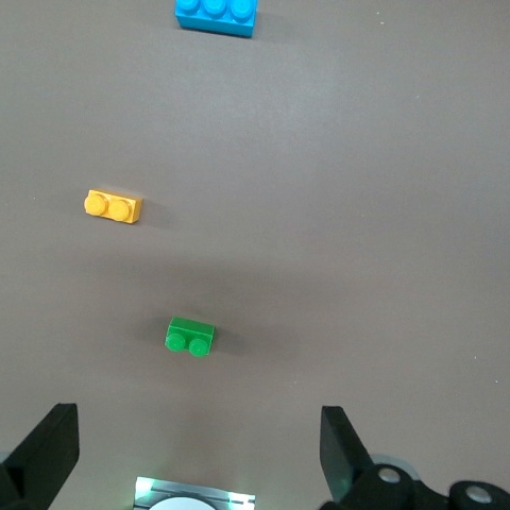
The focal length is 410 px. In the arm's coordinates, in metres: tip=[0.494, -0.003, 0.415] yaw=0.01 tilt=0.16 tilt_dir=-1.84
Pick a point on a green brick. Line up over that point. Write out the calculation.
Green brick: pixel (190, 336)
Where the gripper would land: (233, 232)
Error right in the picture ≈ -0.059 m
Error up in the picture ≈ -0.135 m
Picture right, in the arm's axes = (cos(yaw), sin(yaw)) = (cos(0.01), sin(0.01)) = (1.000, 0.010)
Picture up, in the arm's axes = (-sin(yaw), cos(yaw)) = (-0.010, 1.000)
Move = error right × picture right + error up × picture up = -0.059 × (1.000, 0.010) + (-0.135) × (-0.010, 1.000) = (-0.058, -0.136) m
New position = tip + move = (0.494, -0.003) + (-0.058, -0.136) = (0.436, -0.139) m
Length of the move = √((-0.058)² + (-0.136)²) = 0.148 m
Already lined up (within 0.02 m)? 0.148 ≥ 0.02, so no
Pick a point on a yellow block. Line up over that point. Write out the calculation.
Yellow block: pixel (113, 207)
Where the gripper would land: (233, 232)
Error right in the picture ≈ -0.152 m
Error up in the picture ≈ 0.042 m
Picture right, in the arm's axes = (cos(yaw), sin(yaw)) = (cos(0.01), sin(0.01)) = (1.000, 0.010)
Picture up, in the arm's axes = (-sin(yaw), cos(yaw)) = (-0.010, 1.000)
Move = error right × picture right + error up × picture up = -0.152 × (1.000, 0.010) + 0.042 × (-0.010, 1.000) = (-0.152, 0.040) m
New position = tip + move = (0.494, -0.003) + (-0.152, 0.040) = (0.342, 0.037) m
Length of the move = √((-0.152)² + 0.040²) = 0.157 m
Already lined up (within 0.02 m)? 0.157 ≥ 0.02, so no
